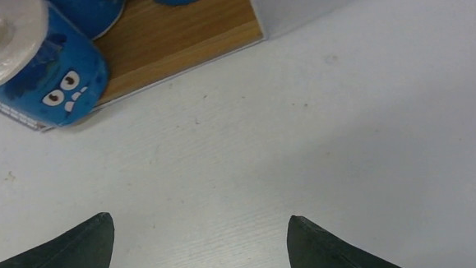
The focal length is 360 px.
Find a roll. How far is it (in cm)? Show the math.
Location: (30, 62)
Edges: (11, 106), (59, 13)
Size in pixels = sqrt((59 - 11)**2 + (106 - 13)**2) = 105 px
Actual size ~ 10.1 cm
Distance = focal length * actual size / size in pixels = 360 * 10.1 / 105 = 34.6 cm
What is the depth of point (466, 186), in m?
0.279
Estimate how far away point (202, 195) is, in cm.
35.3
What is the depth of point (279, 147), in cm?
33.9
